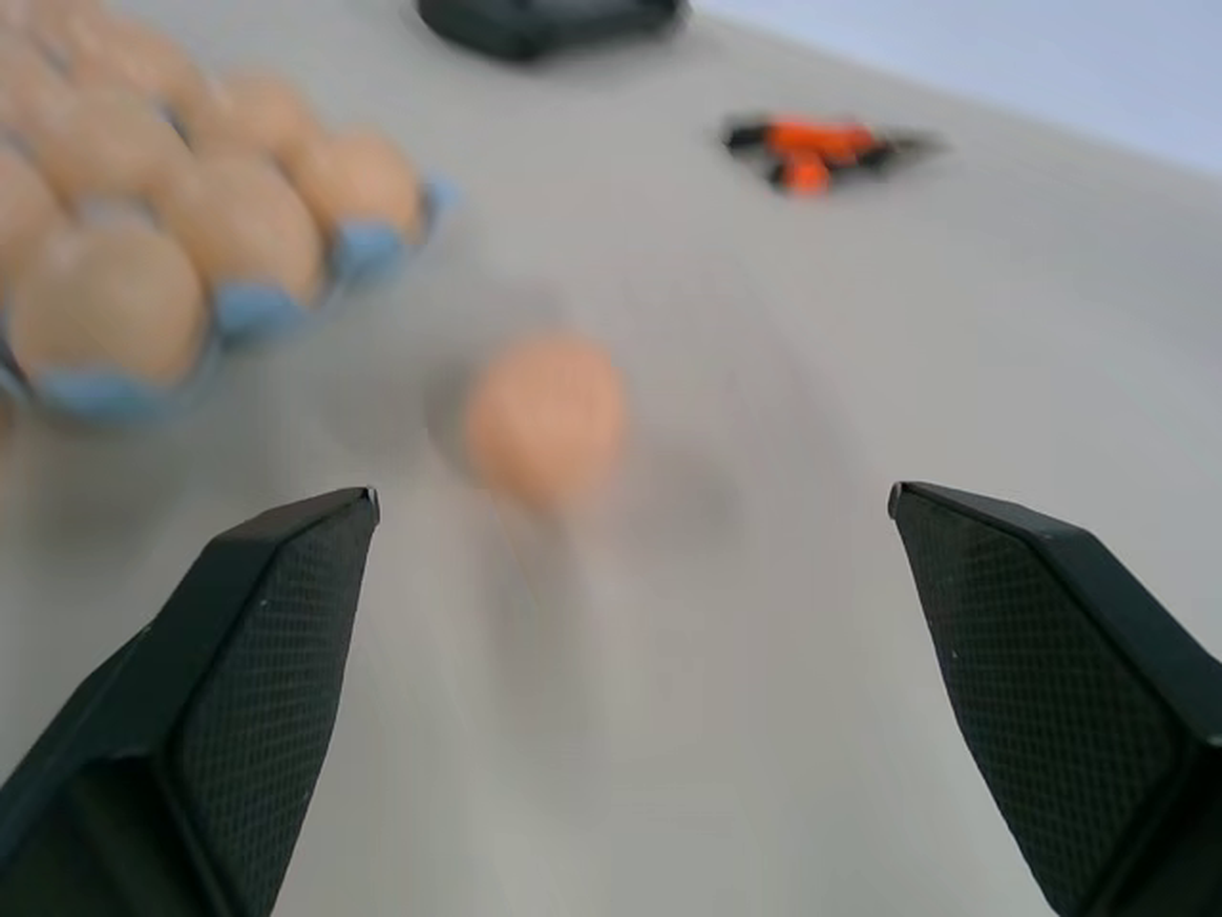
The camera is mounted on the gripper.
Give your best guess for how wide the tan egg @ 235,211 is. In centimeters, please. Digits only.
Answer:
4.6
Please tell me the depth of the tan egg @ 235,211 as seen from the camera. In centimeters, please. Digits only.
Answer:
20.0
Give me the range from the camera to the egg carton. In centimeters, please. Digits only.
Answer:
20.3
Judging from the image, how far is the tan egg @ 235,211 from the egg carton @ 252,314, in centimeters? Digits only.
Answer:
2.7
